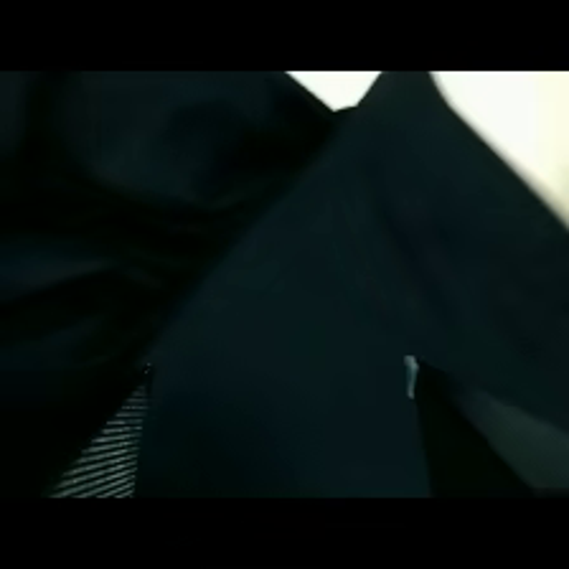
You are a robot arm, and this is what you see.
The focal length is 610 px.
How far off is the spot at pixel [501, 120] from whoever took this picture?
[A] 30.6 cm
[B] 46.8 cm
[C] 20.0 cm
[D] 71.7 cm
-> A
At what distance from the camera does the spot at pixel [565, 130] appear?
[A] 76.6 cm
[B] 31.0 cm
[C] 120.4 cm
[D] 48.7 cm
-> B
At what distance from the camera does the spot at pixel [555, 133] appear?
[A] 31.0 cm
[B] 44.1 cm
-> A
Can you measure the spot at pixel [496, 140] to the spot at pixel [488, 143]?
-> 0.4 cm
